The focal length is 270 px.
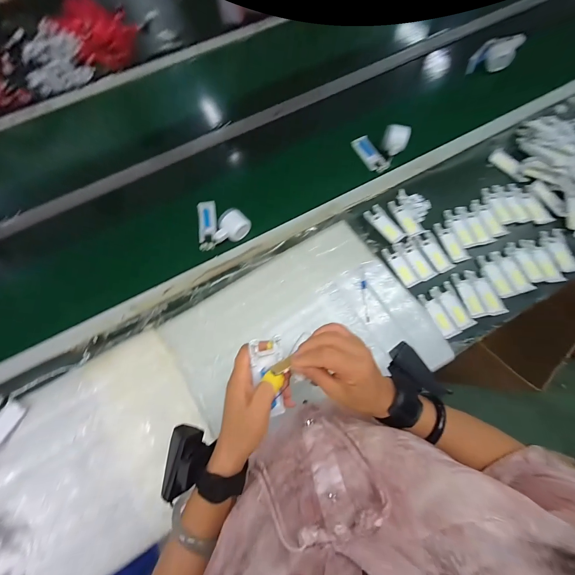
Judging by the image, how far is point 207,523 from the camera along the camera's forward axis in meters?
0.284

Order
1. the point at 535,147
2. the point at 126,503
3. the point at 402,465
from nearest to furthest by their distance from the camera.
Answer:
the point at 402,465, the point at 126,503, the point at 535,147

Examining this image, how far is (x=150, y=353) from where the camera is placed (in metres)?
0.565

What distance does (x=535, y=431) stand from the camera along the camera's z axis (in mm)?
1184

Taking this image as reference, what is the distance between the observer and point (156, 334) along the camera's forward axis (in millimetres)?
587

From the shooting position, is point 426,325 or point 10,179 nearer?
point 426,325

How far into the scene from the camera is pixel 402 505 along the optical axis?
0.221 m

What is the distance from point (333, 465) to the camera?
271mm

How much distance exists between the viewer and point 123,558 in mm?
476

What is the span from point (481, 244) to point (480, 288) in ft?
0.370

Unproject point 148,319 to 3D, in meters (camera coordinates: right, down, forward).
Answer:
(-0.304, 0.071, 0.599)

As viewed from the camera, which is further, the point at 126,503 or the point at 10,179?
the point at 10,179

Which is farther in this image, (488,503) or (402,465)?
(402,465)

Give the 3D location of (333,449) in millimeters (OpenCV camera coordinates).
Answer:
(48, 169, 287)

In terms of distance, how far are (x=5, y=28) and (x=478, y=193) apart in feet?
5.413

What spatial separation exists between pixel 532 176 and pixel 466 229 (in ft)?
0.733

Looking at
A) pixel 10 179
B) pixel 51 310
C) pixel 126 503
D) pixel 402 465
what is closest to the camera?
pixel 402 465

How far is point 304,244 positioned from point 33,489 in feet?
2.294

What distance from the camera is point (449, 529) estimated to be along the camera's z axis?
0.197m

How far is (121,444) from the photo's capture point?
0.511 meters

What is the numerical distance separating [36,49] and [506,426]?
221.4 cm

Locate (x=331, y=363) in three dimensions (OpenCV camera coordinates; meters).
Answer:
(0.047, 0.080, 0.289)

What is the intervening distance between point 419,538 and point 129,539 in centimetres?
53.0
